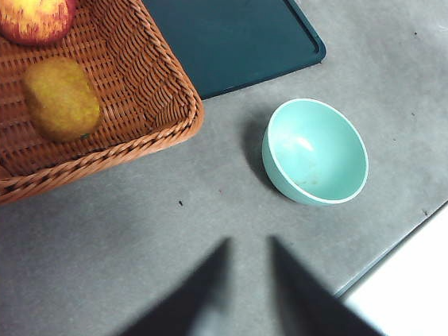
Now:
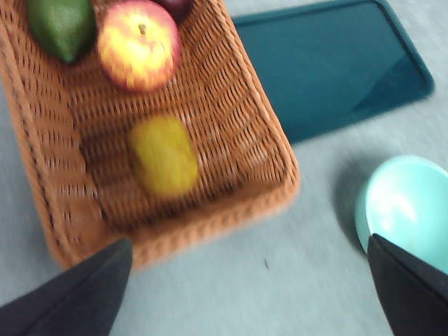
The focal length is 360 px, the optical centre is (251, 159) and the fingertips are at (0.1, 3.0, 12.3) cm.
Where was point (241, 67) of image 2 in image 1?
[140, 17]
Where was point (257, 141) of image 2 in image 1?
[161, 85]
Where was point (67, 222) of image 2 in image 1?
out of view
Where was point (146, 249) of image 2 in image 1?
[44, 177]
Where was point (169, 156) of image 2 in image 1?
[67, 91]
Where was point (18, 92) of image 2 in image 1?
out of view
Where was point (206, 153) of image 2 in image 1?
[112, 104]
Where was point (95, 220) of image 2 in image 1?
out of view
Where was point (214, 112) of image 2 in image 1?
[117, 67]
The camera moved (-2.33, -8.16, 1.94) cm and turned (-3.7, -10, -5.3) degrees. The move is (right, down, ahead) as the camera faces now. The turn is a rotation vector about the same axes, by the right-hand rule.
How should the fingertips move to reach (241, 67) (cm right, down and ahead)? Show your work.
Match in image 1: (140, 17)
Lens distortion: small
Corrected for the turn = (140, 17) rotated by (3.7, 10, 5.3) degrees = (218, -12)
Parallax in y = -12 - 67 = -79 px
Pixels from centre = -12 - 159 = -171 px
Depth = (focal length * move down - pixels from centre * move ahead) / parallax = (360 * (-8.16) - (-171) * 1.94) / (-79) = (-2937.6 - (-331.74)) / (-79) = -2605.86 / (-79) = 33.0 cm
Right of the camera = (x - centre x) * depth / focal length = (241 - 251) * 33.0 / 360 = -0.9 cm
Down from the camera = (y - centre y) * depth / focal length = (67 - 159) * 33.0 / 360 = -8.4 cm
From the fingertips = (right, down, depth) - fingertips = (-0.9, -8.4, 33.0) - (0.1, 3.0, 12.3) = (-1.0, -11.4, 20.7) cm
Would closing now pinch that exact spot? no
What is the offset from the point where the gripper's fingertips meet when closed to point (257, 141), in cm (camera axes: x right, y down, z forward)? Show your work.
Match in image 1: (161, 85)
Lens distortion: small
Corrected for the turn = (161, 85) rotated by (3.7, 10, 5.3) degrees = (233, 58)
Parallax in y = 58 - 141 = -83 px
Pixels from centre = 58 - 159 = -101 px
Depth = (focal length * move down - pixels from centre * move ahead) / parallax = (360 * (-8.16) - (-101) * 1.94) / (-83) = (-2937.6 - (-195.94)) / (-83) = -2741.66 / (-83) = 33.0 cm
Right of the camera = (x - centre x) * depth / focal length = (257 - 251) * 33.0 / 360 = 0.6 cm
Down from the camera = (y - centre y) * depth / focal length = (141 - 159) * 33.0 / 360 = -1.6 cm
From the fingertips = (right, down, depth) - fingertips = (0.6, -1.6, 33.0) - (0.1, 3.0, 12.3) = (0.5, -4.6, 20.7) cm
Would closing now pinch that exact spot? no
